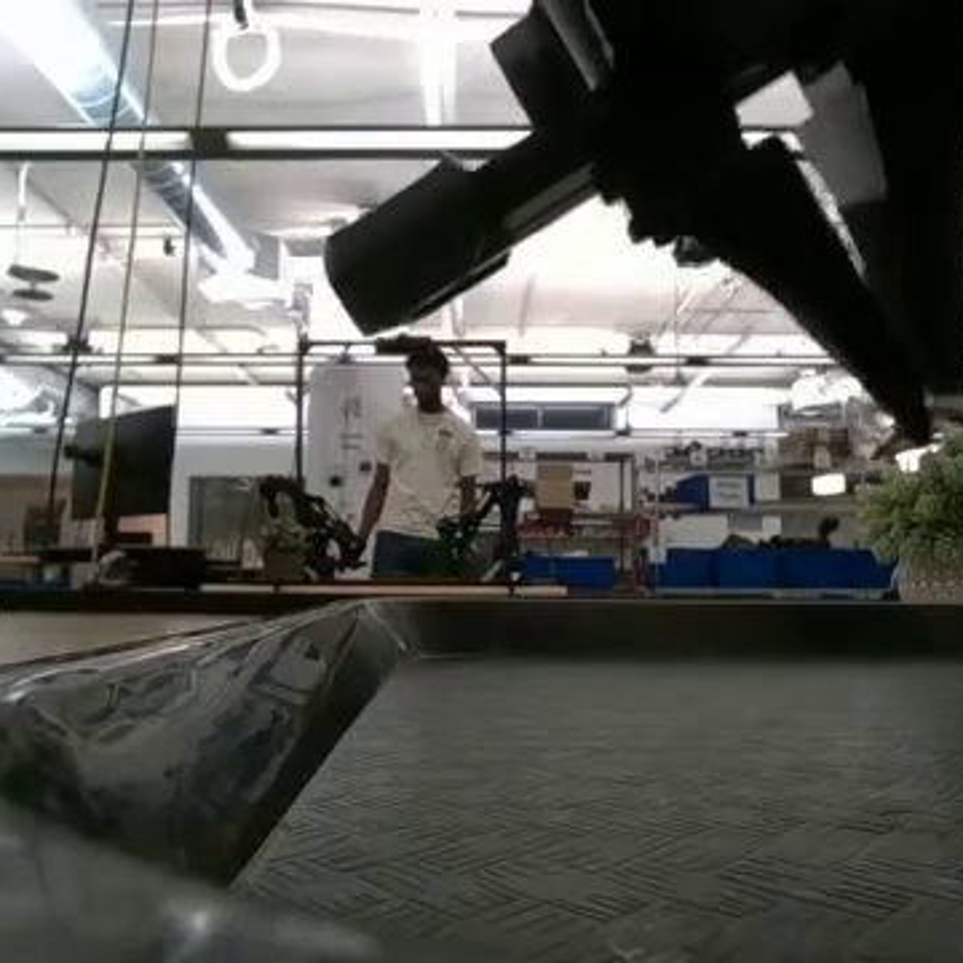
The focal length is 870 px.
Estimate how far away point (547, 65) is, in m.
0.217
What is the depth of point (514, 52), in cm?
22.8
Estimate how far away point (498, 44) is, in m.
0.234
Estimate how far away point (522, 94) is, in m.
0.225
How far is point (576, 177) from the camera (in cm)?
18.2
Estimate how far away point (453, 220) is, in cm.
16.1
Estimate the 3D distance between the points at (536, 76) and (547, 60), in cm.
0.8
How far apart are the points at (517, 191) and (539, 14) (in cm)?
6.6
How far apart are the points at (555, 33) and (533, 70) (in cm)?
2.6
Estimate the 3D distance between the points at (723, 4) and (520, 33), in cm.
7.7
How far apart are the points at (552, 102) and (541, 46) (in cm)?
1.4
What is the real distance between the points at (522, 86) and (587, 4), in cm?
6.5
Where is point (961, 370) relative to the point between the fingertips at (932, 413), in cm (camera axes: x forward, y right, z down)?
-1.1, 0.0, -0.8
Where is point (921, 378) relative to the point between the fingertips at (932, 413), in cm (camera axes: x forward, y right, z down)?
-1.0, -0.8, -0.6
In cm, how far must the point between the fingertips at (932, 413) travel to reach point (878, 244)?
3.8
